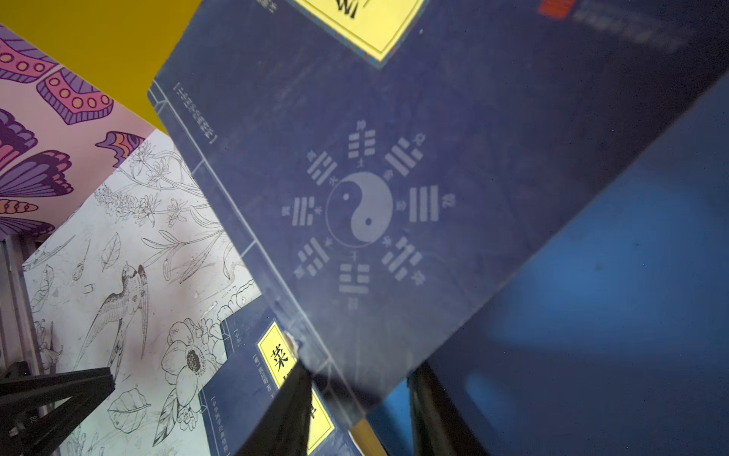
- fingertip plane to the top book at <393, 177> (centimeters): 1.4
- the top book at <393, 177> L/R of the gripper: right
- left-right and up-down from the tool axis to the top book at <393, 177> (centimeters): 1.2 right; 6.4 up
